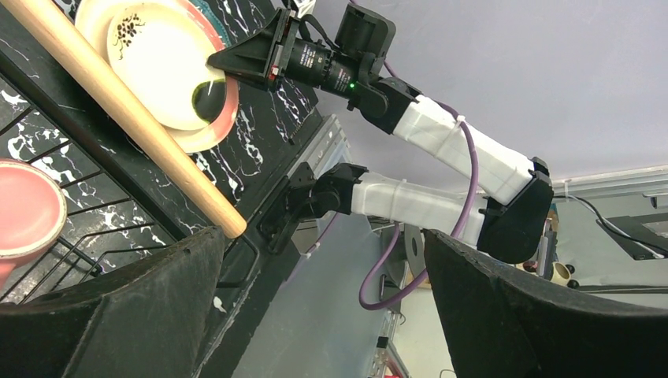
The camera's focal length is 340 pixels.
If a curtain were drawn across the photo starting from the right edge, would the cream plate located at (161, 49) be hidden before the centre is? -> No.
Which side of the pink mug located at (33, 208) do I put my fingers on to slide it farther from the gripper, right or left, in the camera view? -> Right.
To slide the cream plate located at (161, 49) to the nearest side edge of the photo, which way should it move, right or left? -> Left.
